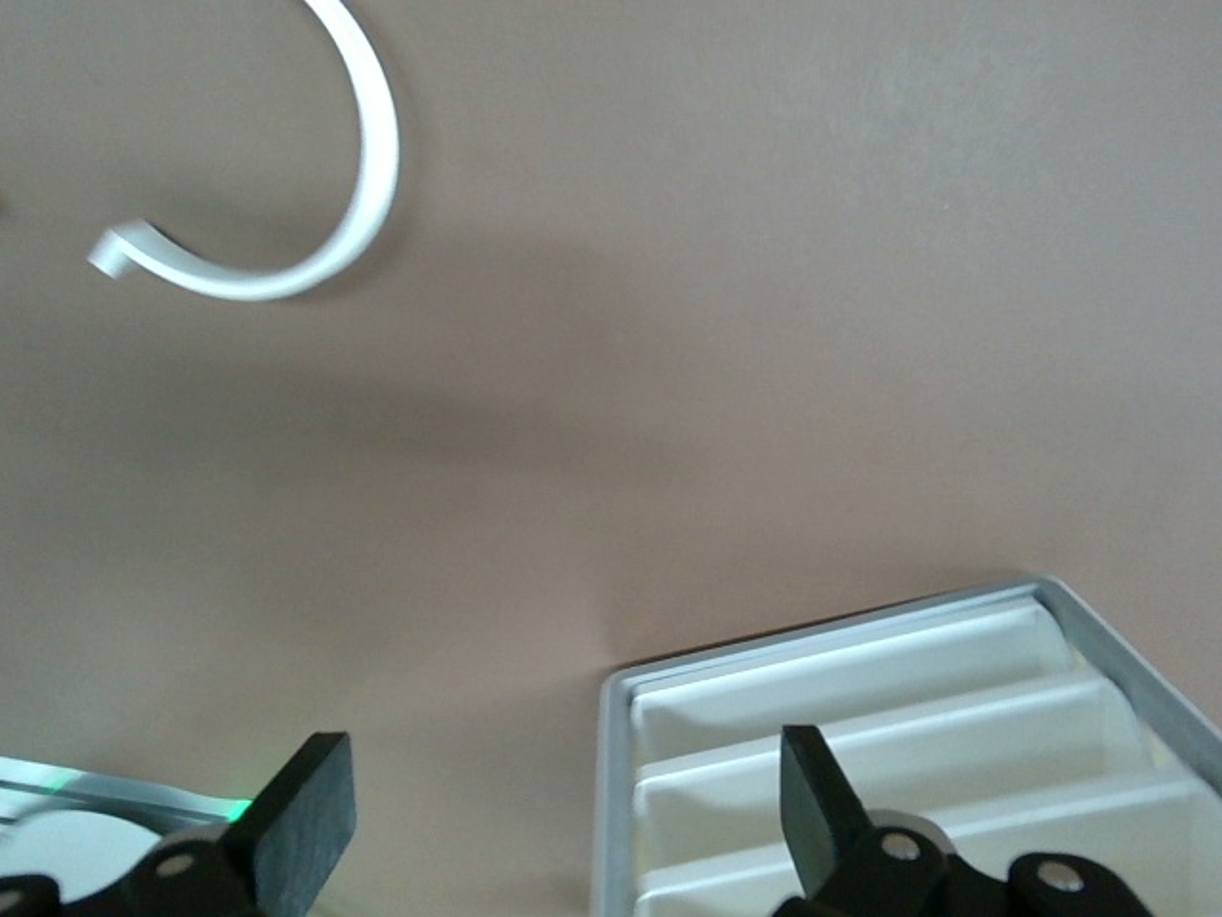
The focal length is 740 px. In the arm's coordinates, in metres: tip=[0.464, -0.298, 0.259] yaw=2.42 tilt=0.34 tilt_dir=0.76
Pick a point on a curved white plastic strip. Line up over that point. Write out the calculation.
Curved white plastic strip: at (128, 247)
Where the gripper would land: (611, 376)
Gap right in the image ~ -0.236 m
Gap up in the image ~ 0.077 m
Image right, in the arm's axes = (cos(yaw), sin(yaw)) = (cos(2.42), sin(2.42)) = (-0.751, 0.661)
Image up, in the arm's axes = (-sin(yaw), cos(yaw)) = (-0.661, -0.751)
Move = gap right * image right + gap up * image up = -0.236 * (-0.751, 0.661) + 0.077 * (-0.661, -0.751) = (0.126, -0.214) m
Goal = tip + move = (0.464, -0.298) + (0.126, -0.214) = (0.590, -0.512) m
Distance to move = sqrt(0.126**2 + (-0.214)**2) = 0.248 m
Lined up before moving (within 0.02 m)? 0.248 >= 0.02, so no
